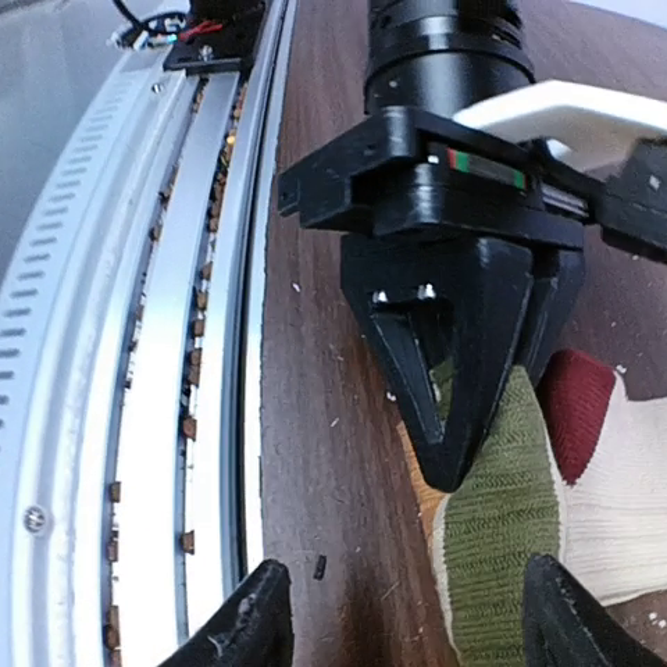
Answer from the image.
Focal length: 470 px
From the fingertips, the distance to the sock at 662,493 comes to 0.128 m.
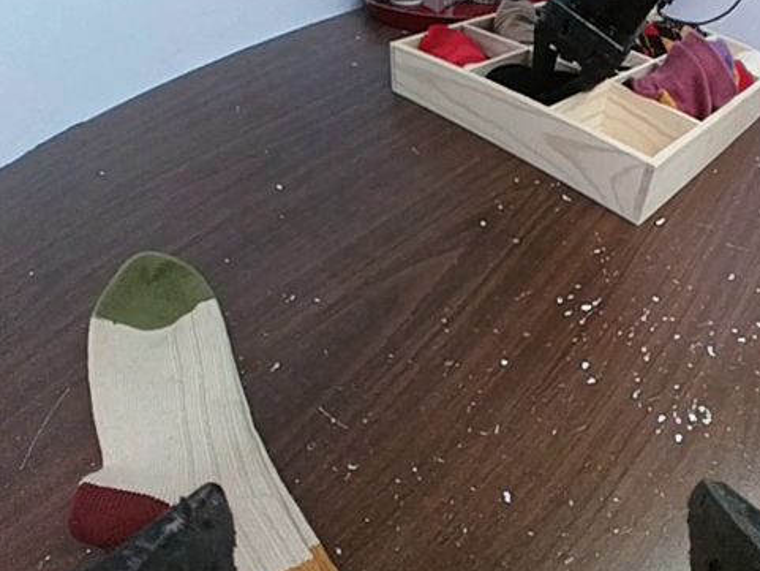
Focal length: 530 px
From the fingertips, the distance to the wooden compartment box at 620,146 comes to 0.284 m.
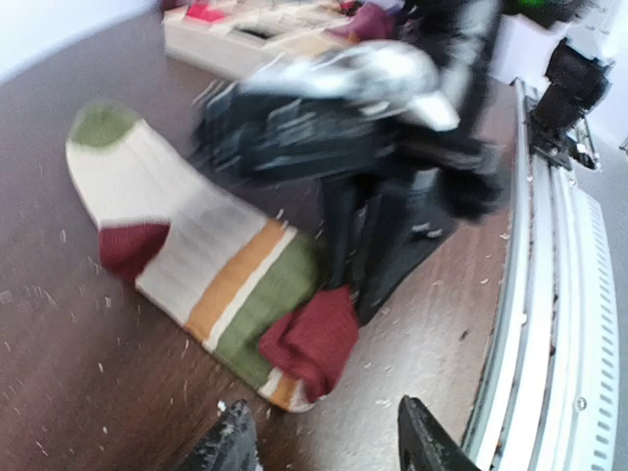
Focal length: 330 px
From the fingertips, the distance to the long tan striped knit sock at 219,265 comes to 0.122 m.
